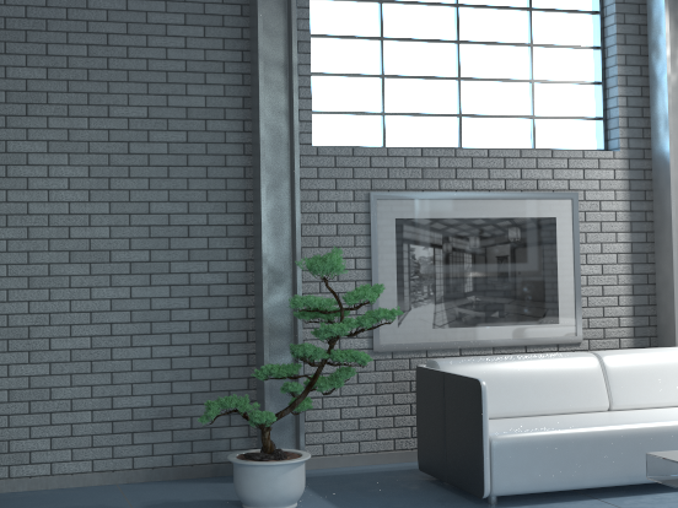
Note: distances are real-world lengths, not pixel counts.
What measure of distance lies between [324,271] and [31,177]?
198 cm

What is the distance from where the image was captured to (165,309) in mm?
6499

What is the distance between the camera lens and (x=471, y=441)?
5737mm

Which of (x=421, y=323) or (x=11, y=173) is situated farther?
(x=421, y=323)

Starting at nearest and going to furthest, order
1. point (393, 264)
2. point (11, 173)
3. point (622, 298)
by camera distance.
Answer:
point (11, 173)
point (393, 264)
point (622, 298)

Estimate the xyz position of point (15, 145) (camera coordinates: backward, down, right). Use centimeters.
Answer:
(-623, -63, -188)

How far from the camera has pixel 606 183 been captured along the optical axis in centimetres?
747

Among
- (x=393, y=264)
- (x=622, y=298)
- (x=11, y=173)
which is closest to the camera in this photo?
(x=11, y=173)

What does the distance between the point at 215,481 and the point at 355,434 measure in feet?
3.16

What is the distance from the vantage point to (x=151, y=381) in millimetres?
6466

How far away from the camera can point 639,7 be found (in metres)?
7.58

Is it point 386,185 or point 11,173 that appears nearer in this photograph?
point 11,173

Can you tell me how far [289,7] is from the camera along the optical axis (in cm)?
651

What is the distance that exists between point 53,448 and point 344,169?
8.00 ft

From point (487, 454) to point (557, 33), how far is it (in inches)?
131

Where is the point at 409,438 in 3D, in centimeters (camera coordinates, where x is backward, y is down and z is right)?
(-699, 117, 45)

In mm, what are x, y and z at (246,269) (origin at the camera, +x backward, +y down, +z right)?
(-6663, 93, -569)

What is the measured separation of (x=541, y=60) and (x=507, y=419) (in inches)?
104

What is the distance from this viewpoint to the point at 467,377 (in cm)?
578

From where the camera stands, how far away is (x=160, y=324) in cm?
649

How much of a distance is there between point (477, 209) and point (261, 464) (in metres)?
2.48

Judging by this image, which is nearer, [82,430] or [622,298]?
[82,430]

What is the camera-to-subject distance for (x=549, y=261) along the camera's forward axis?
24.0 feet
